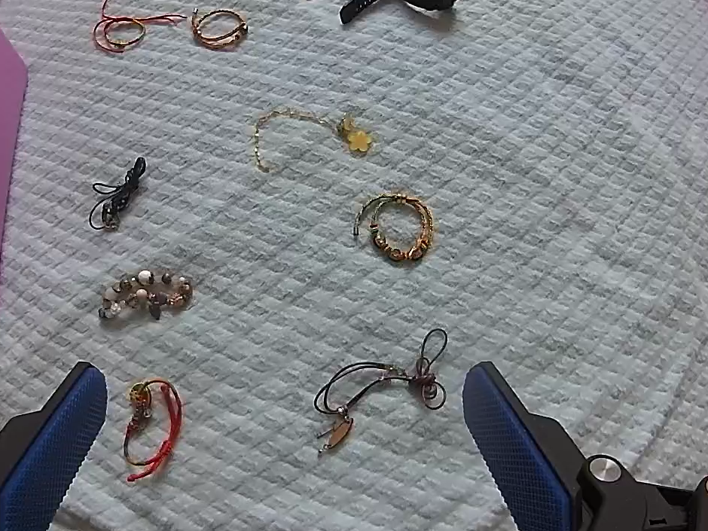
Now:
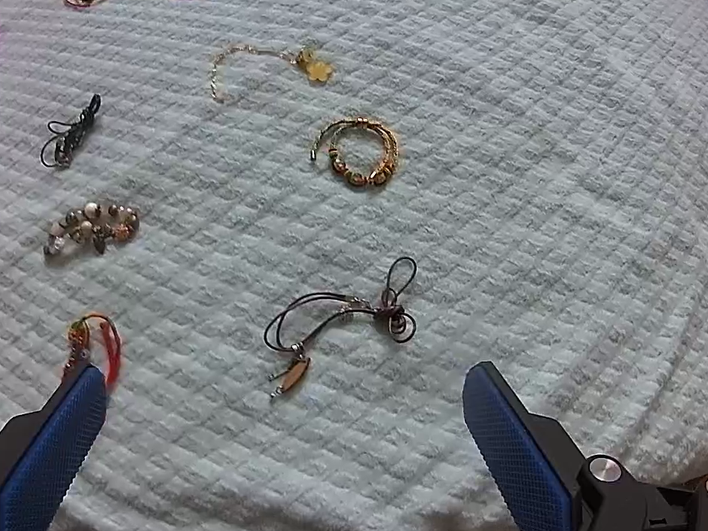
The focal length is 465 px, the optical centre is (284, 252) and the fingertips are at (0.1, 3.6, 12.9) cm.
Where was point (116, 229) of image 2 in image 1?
[171, 297]
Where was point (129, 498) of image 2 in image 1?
out of view
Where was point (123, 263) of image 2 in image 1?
[179, 330]
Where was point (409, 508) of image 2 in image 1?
out of view
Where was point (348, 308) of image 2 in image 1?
[387, 376]
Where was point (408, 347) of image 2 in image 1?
[438, 410]
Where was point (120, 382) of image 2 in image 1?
[181, 439]
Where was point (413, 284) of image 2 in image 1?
[444, 353]
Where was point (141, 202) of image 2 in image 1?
[193, 271]
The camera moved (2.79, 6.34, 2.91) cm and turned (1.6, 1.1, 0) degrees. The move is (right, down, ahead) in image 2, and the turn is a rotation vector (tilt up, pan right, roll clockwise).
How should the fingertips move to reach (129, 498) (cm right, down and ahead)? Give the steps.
In image 1: out of view, so can't triangulate
Depth by eye ≈ 27.1 cm
Right of the camera ≈ -10.5 cm
Down from the camera ≈ 16.7 cm
From the fingertips = (right, down, depth) - fingertips = (-10.5, 16.7, 27.1) - (0.1, 3.6, 12.9) = (-10.6, 13.1, 14.2) cm
If I closed now, would that point be between the fingertips? no
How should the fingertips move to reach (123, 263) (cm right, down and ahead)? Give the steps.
In image 1: (179, 330)
Lens distortion: small
Corrected for the turn = (179, 330) rotated by (-1.6, -1.1, 0) degrees = (169, 344)
Parallax in y = 344 - 263 = 81 px
Pixels from centre = 344 - 252 = 92 px
Depth = (focal length * move down - pixels from centre * move ahead) / parallax = (465 * 6.34 - 92 * 2.91) / 81 = (2948.1 - 267.72) / 81 = 2680.38 / 81 = 33.1 cm
Right of the camera ≈ -12.0 cm
Down from the camera ≈ 0.8 cm
From the fingertips = (right, down, depth) - fingertips = (-12.0, 0.8, 33.1) - (0.1, 3.6, 12.9) = (-12.1, -2.8, 20.2) cm
If I closed now, would that point be between the fingertips? no
